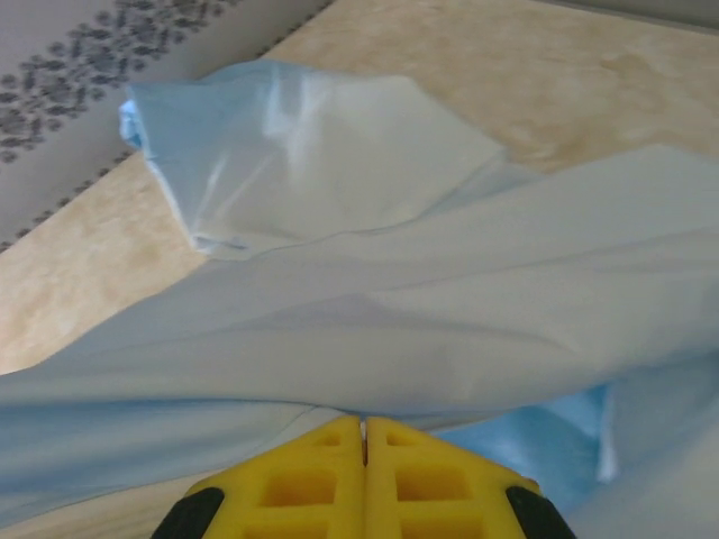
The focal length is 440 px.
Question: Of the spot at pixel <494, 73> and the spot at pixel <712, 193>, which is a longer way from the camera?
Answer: the spot at pixel <494, 73>

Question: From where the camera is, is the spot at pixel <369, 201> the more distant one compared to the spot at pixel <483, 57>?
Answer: no

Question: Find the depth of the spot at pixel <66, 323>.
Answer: about 14.8 inches

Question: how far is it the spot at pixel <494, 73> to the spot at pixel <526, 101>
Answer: about 2.0 inches

